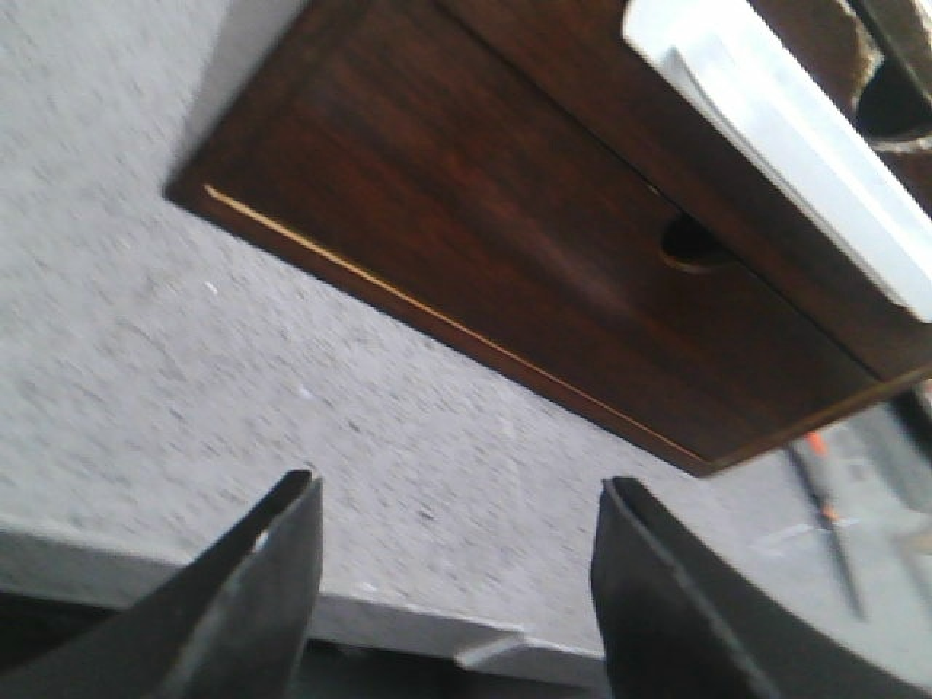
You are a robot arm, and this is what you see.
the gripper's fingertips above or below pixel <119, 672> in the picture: above
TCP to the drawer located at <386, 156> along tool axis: 15.1 centimeters
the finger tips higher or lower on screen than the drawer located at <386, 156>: lower
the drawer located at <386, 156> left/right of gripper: left
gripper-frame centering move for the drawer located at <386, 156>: left 2.5 centimeters, up 3.8 centimeters
